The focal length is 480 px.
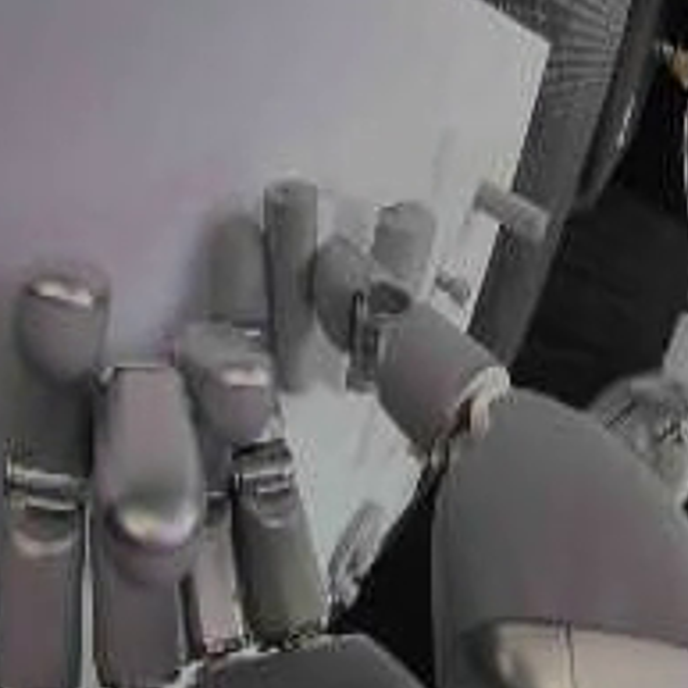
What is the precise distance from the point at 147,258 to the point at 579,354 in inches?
54.99

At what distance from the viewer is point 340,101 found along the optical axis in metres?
0.149

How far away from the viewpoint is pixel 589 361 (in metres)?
1.289

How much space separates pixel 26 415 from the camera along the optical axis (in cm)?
9.8

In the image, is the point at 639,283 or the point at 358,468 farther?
the point at 639,283

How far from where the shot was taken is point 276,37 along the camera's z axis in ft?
0.386

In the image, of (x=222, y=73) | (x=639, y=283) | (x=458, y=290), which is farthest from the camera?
(x=639, y=283)

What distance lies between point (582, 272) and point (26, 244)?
5.784 feet

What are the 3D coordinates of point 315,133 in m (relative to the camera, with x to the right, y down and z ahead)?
(-0.009, -0.053, 0.145)

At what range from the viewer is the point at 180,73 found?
9.9 cm

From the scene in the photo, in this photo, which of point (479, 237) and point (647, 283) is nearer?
point (479, 237)

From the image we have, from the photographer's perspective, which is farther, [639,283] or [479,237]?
[639,283]

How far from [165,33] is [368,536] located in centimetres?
33.1

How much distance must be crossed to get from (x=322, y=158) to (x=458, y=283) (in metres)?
0.126

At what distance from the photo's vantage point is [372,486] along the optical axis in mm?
352

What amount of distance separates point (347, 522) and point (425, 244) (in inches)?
8.56

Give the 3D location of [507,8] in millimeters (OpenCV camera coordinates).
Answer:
(92, -150, 234)

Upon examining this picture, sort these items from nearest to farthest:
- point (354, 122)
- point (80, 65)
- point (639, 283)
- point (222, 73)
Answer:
point (80, 65) < point (222, 73) < point (354, 122) < point (639, 283)

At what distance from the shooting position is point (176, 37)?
9.5 centimetres

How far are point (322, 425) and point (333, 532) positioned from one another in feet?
0.371

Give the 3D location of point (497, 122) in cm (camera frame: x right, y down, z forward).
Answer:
(9.3, -10.8, 27.2)

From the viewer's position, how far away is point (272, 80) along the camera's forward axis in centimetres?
12.3

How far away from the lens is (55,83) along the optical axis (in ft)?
0.253
